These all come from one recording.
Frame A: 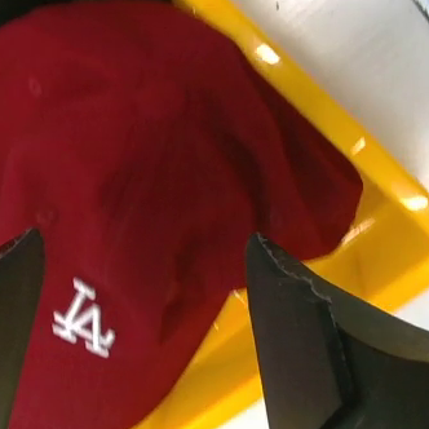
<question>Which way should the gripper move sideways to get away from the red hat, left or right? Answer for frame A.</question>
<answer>right</answer>
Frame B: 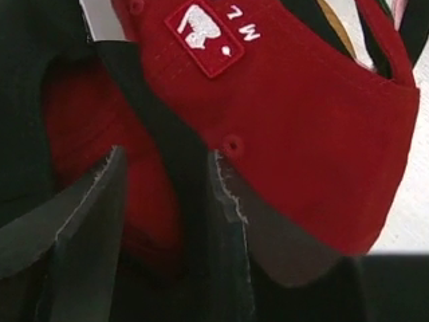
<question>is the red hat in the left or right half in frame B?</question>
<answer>right</answer>
